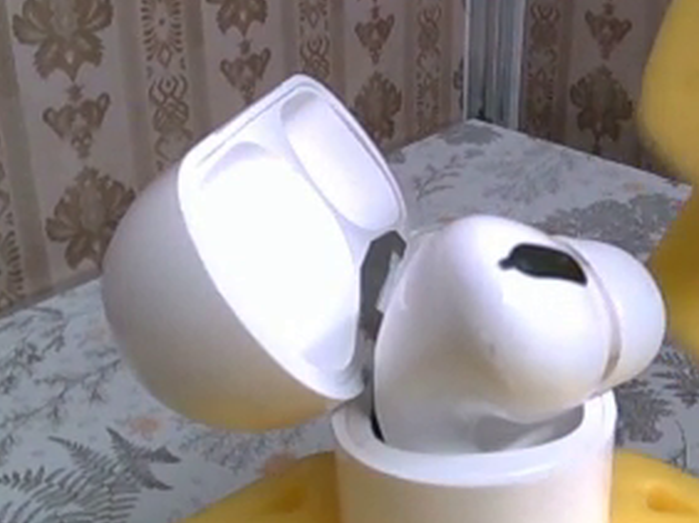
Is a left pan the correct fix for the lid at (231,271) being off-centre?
yes

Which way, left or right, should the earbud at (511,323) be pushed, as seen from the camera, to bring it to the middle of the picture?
left

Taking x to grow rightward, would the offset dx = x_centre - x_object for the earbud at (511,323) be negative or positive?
negative

